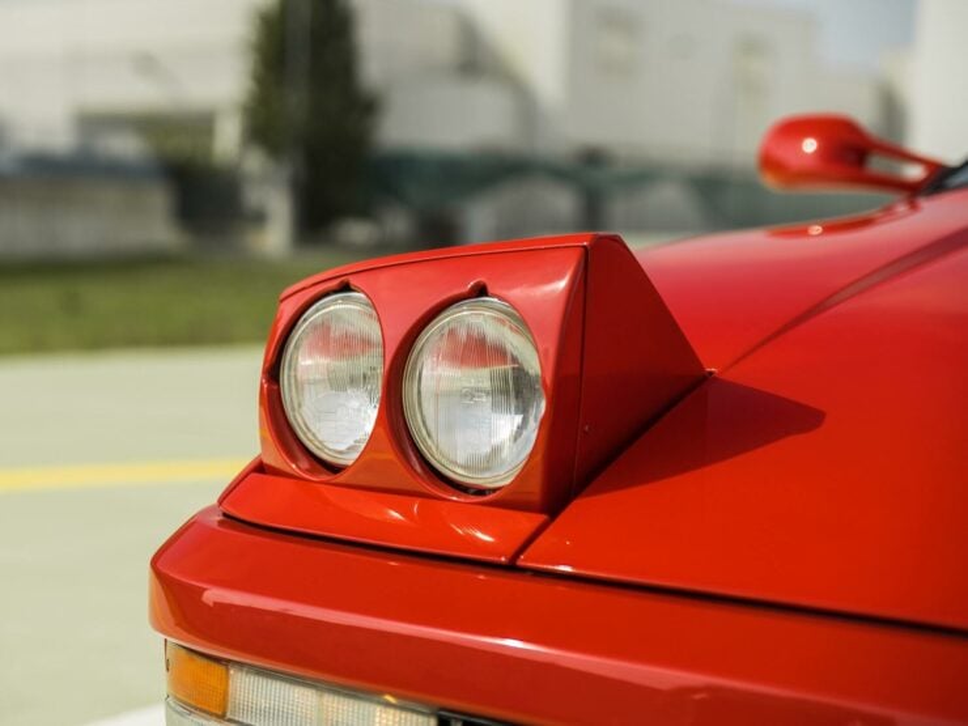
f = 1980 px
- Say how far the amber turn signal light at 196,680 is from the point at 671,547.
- roughly 1.4 ft
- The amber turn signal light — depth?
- roughly 5.2 ft
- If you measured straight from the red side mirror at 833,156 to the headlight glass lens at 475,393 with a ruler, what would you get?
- roughly 3.6 ft
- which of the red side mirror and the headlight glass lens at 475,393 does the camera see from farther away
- the red side mirror
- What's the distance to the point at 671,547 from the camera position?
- roughly 4.7 ft
